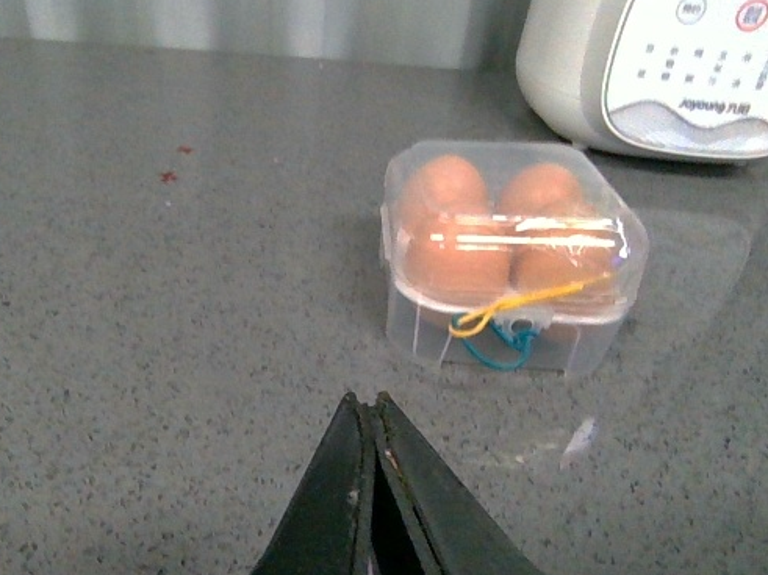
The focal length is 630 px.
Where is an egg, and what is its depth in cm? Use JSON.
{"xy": [543, 188], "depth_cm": 28.5}
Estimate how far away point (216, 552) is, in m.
0.187
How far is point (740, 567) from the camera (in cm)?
19.3
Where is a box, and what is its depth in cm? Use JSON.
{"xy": [515, 252], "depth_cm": 24.1}
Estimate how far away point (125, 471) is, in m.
0.209
